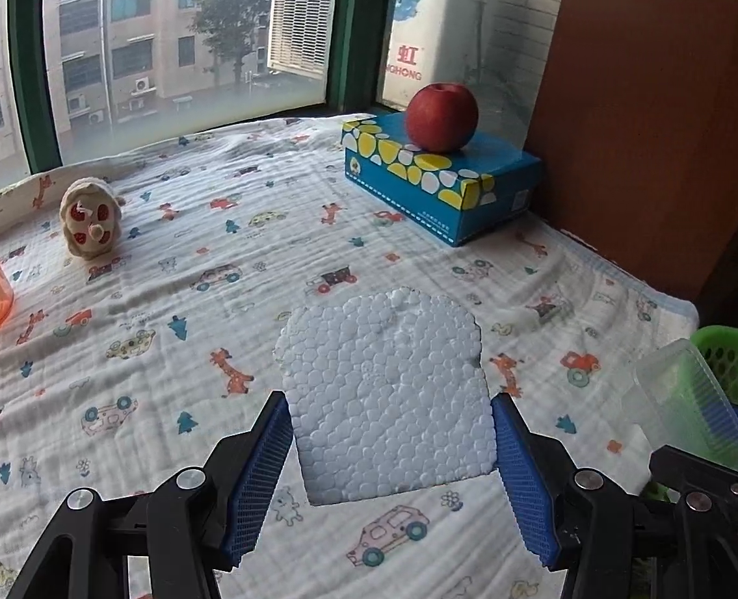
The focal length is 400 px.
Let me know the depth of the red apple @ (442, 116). 40.2 centimetres
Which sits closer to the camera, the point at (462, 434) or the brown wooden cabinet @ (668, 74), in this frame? the point at (462, 434)
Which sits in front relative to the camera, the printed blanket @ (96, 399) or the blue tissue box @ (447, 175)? the printed blanket
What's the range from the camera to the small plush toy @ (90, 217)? 35.0 centimetres
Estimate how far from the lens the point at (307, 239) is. 43.9 centimetres
